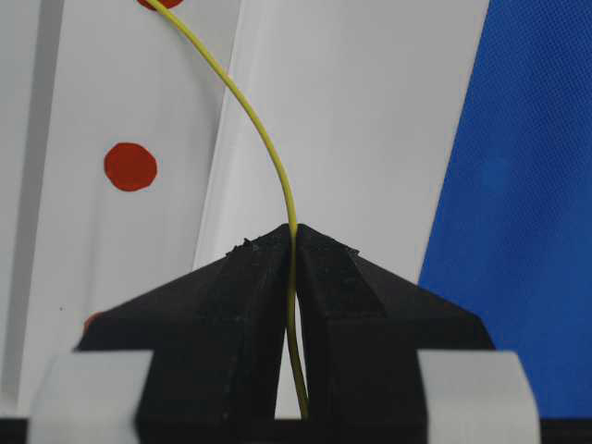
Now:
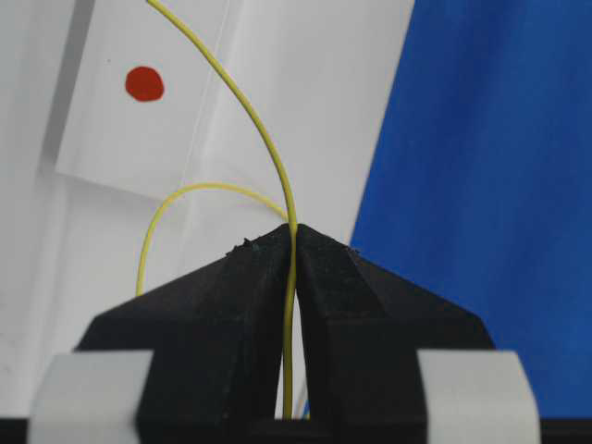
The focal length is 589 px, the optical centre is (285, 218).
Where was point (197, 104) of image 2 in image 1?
hidden
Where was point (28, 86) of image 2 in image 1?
out of view
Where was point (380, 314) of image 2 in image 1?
on the gripper
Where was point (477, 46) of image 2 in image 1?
[534, 216]
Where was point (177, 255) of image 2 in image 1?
out of view
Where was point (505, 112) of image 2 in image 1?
[570, 292]
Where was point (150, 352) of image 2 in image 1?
on the gripper
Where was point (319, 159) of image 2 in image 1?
hidden
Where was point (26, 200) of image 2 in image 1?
out of view
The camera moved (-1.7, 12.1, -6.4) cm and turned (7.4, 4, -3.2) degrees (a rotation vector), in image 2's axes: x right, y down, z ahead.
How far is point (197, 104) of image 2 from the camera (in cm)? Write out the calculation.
Same point in image 1: hidden, so can't triangulate
Depth by eye ≈ 26.4 cm
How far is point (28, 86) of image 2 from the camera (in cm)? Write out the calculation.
Same point in image 1: out of view, so can't triangulate
Depth by eye ≈ 27.2 cm
